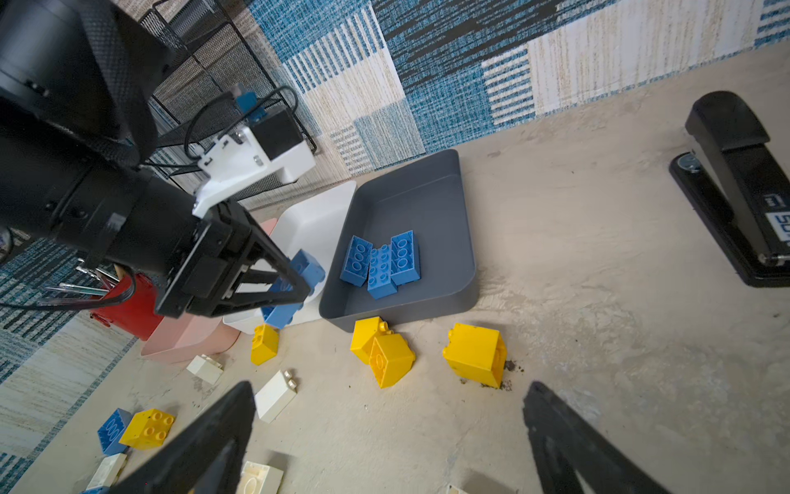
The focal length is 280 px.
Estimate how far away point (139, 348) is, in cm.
56.0
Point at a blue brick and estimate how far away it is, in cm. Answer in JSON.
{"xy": [404, 268], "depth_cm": 32.7}
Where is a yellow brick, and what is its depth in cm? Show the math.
Location: (475, 352)
Edges: (445, 347), (505, 361)
Apparent size = sqrt((505 - 445)**2 + (361 - 347)**2) = 62 px
Actual size ~ 4.8 cm
Distance = focal length * actual size / apparent size = 280 * 4.8 / 62 = 21.7 cm
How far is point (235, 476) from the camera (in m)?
0.083
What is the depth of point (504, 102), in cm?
49.1
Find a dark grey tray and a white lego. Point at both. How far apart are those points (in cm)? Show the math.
Dark grey tray: pixel (412, 198), depth ~ 46.9 cm
White lego: pixel (204, 367), depth ~ 37.6 cm
Difference across the image ~ 37.0 cm
Depth difference = 46.9 - 37.6 = 9.3 cm
Distance = sqrt(difference across the image**2 + depth difference**2) = sqrt(37.0**2 + 9.3**2) = 38.2 cm
